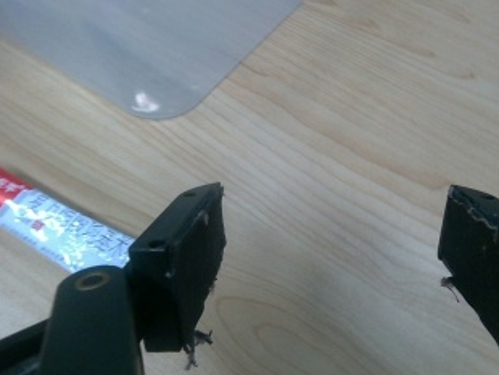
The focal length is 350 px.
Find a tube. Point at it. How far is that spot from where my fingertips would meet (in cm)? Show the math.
Where the fingertips would meet: at (324, 213), depth: about 11.2 cm
Tube: at (66, 235), depth: about 14.7 cm
Forward = object depth - fingertip depth = 14.7 - 11.2 = 3.5 cm
Right of the fingertips: about -10.6 cm
Down from the fingertips: about 1.2 cm
Distance = sqrt(forward^2 + right^2 + down^2) = sqrt(3.5^2 + (-10.6)^2 + 1.2^2) = 11.2 cm
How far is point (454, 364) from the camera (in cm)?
16.4
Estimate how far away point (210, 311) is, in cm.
15.8
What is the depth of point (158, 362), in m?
0.15
